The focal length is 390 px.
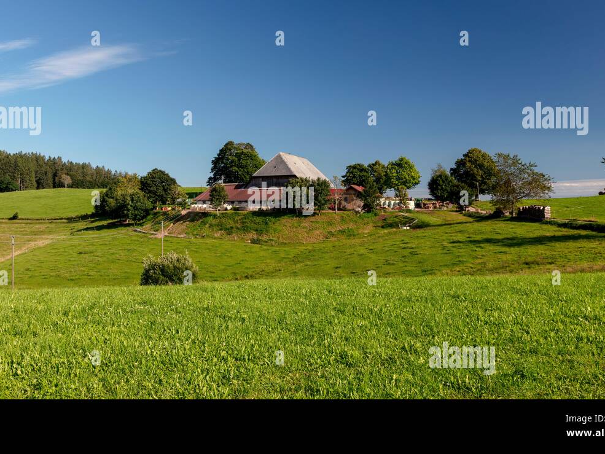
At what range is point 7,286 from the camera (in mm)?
45845

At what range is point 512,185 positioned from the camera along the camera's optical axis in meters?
73.1

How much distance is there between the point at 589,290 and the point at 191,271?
87.2ft

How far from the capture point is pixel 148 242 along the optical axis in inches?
2595

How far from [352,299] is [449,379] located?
273 inches

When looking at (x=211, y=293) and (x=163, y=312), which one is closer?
(x=163, y=312)

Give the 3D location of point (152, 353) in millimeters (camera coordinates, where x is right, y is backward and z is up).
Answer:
(-3437, -8779, -2885)

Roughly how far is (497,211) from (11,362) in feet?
263

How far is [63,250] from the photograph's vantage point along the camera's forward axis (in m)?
63.5

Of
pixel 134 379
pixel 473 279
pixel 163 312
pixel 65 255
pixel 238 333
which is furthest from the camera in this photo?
pixel 65 255

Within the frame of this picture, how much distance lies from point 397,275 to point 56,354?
33.0 meters

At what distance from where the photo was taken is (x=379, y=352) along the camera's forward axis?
29.9ft

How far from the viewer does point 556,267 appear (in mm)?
35530

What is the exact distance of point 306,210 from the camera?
78475 mm

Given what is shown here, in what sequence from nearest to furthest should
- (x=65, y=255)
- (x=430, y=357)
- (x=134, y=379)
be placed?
(x=134, y=379)
(x=430, y=357)
(x=65, y=255)

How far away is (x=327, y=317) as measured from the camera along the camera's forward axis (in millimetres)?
12203

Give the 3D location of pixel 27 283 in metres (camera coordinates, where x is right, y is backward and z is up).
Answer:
(-33.54, -46.07, -6.89)

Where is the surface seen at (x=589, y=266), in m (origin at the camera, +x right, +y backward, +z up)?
(22.15, -31.80, -3.10)

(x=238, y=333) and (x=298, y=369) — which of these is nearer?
(x=298, y=369)

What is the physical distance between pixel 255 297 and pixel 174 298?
10.5 ft

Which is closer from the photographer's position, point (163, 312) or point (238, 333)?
point (238, 333)

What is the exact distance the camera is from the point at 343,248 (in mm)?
58497

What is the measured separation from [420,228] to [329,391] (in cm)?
6479
